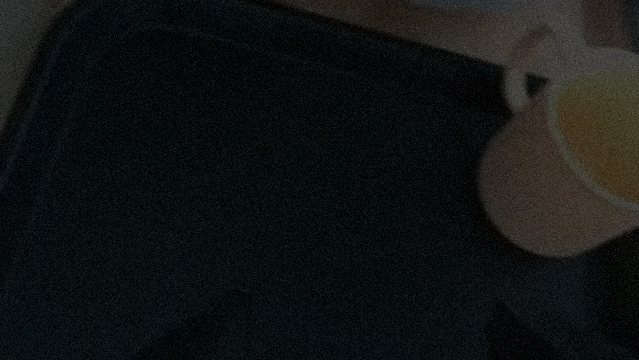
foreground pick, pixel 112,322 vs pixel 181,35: pixel 112,322
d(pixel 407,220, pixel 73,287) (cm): 17.8
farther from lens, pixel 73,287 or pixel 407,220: pixel 407,220
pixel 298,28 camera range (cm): 37.3
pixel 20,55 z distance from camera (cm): 34.8
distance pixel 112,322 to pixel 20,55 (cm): 15.9
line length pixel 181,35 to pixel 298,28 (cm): 6.9
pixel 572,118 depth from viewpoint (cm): 34.3
